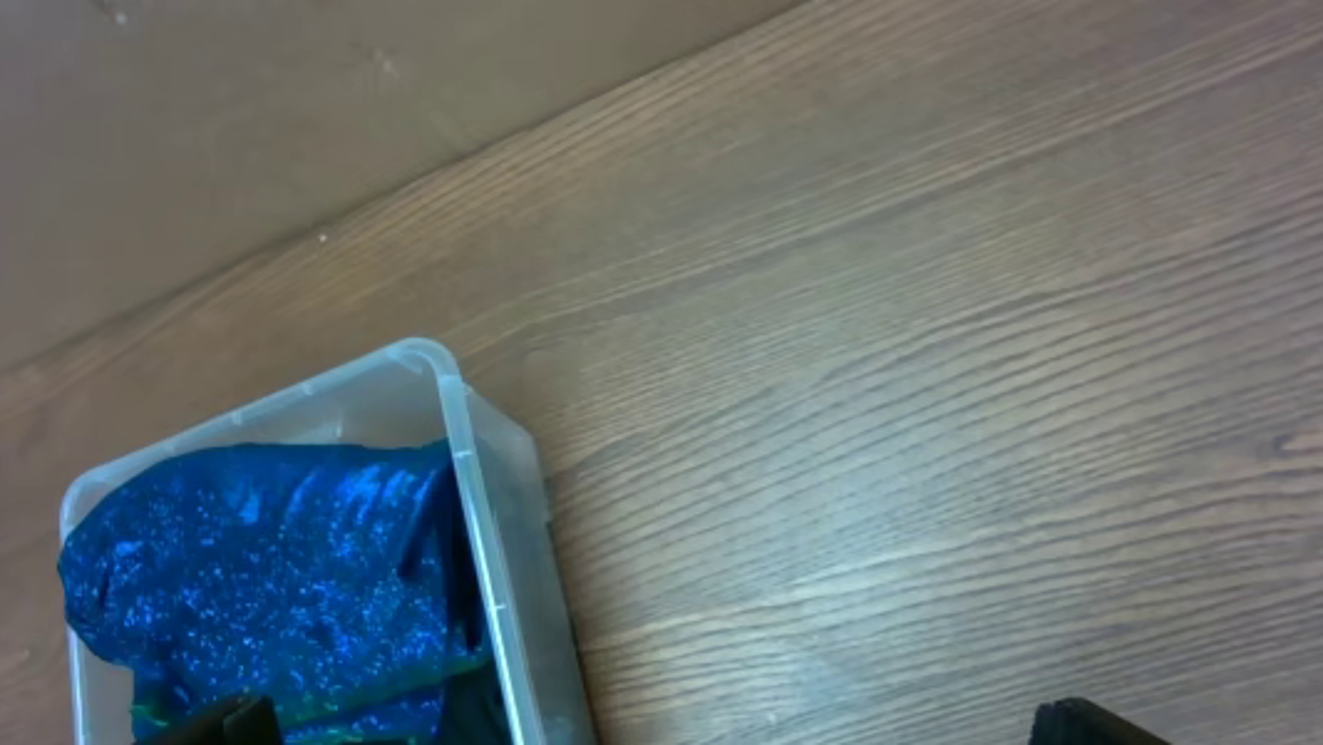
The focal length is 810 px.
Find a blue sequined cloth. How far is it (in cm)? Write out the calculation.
Pixel: (266, 567)
Opposite edges: (263, 446), (281, 724)
Size in the image = √((281 − 263)² + (724 − 446)²) = 279 px
Real size ≈ 14.9 cm
Distance = focal length × real size ÷ size in the image = 810 × 14.9 ÷ 279 = 43.3 cm
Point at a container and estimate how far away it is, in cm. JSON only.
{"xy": [388, 401], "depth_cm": 46.8}
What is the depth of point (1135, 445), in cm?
44.1
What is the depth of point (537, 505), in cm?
52.2
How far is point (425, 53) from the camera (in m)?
0.524
